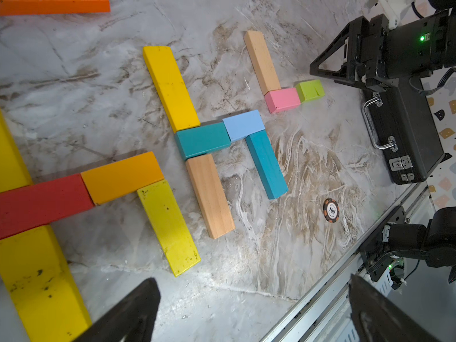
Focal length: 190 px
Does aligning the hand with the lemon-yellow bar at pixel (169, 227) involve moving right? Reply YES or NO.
NO
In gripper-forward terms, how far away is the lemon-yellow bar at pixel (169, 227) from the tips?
8.9 centimetres
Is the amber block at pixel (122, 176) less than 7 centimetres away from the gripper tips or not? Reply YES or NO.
NO
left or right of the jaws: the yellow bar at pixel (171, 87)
Left
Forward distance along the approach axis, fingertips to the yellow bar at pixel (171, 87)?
17.3 centimetres
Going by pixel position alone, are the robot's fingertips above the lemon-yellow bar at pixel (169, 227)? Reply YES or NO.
NO
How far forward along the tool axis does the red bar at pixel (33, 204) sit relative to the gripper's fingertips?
6.0 centimetres
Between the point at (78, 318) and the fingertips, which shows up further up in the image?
The fingertips
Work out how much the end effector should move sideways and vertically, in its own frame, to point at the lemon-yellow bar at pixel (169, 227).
Left: 8.4 centimetres / down: 4.0 centimetres
